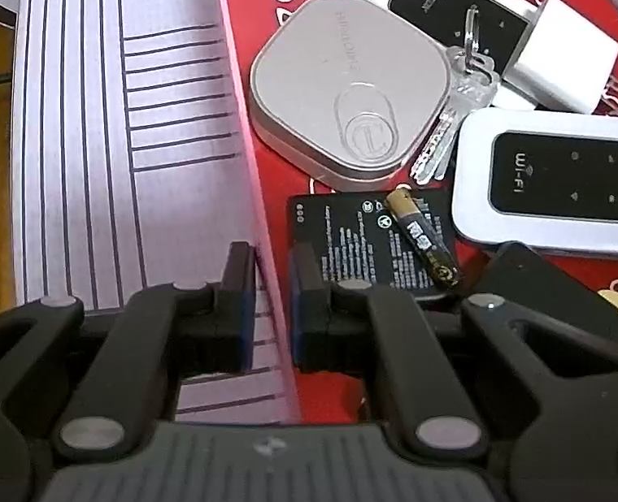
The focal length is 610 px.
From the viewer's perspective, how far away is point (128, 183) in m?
0.25

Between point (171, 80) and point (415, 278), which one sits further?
point (171, 80)

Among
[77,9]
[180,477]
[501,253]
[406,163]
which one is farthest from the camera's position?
[77,9]

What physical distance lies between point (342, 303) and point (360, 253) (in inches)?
4.67

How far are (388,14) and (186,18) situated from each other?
106mm

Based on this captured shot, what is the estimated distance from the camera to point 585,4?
27.1 centimetres

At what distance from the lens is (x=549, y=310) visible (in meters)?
0.21

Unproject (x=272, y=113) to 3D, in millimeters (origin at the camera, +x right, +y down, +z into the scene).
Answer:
(-14, -52, 226)

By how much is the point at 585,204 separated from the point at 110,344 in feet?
0.65

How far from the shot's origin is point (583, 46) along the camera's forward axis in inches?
9.31

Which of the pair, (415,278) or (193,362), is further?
(415,278)

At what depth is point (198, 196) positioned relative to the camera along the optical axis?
250 mm

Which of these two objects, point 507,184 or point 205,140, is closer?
point 507,184

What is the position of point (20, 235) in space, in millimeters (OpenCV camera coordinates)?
(-124, -3, 242)

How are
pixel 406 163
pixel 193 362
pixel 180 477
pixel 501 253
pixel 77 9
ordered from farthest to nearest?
pixel 77 9 → pixel 406 163 → pixel 501 253 → pixel 193 362 → pixel 180 477

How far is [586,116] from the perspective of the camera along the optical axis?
234mm

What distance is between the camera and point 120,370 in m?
0.08

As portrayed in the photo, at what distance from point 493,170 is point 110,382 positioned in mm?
195

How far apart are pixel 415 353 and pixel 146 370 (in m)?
0.04

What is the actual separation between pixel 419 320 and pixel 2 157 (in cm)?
107.5

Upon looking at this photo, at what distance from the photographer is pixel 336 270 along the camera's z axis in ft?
0.75

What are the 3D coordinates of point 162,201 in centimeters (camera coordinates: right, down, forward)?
(-6.1, -2.0, 24.9)

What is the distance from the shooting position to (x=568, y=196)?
0.738 ft
